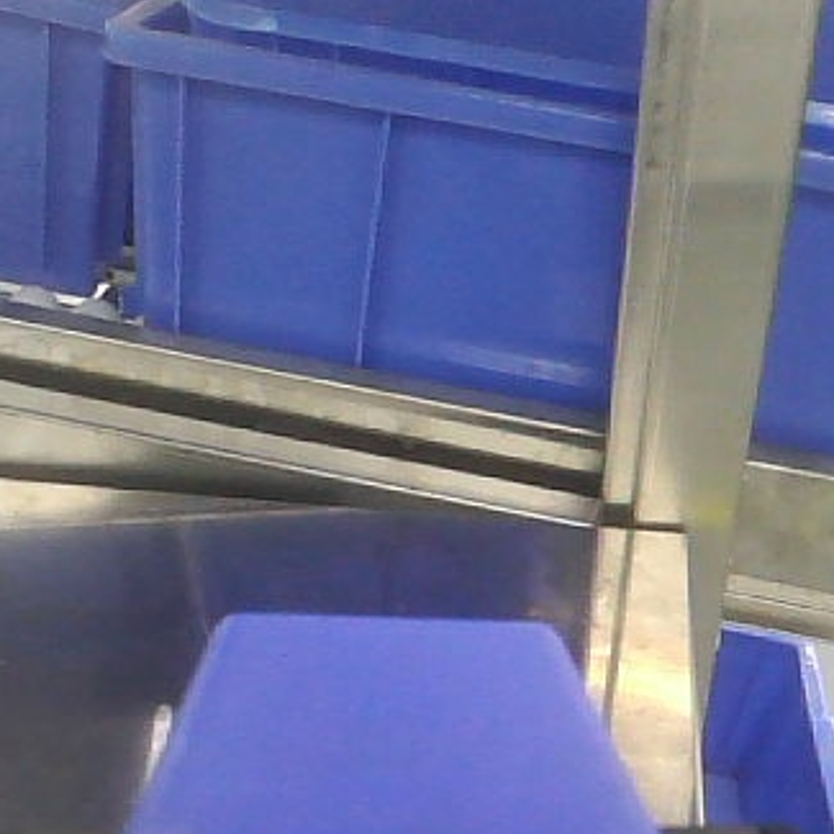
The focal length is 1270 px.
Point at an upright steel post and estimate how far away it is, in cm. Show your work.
Location: (699, 306)
Endpoints: (611, 391), (753, 412)
Size in pixels = sqrt((753 - 611)^2 + (412 - 391)^2) = 144 px
Physical size ≈ 6.6 cm
Depth = focal length * physical size / size in pixels = 1270 * 6.6 / 144 = 58.2 cm
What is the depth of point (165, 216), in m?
0.658
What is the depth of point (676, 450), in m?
0.609
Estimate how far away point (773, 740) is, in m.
1.176
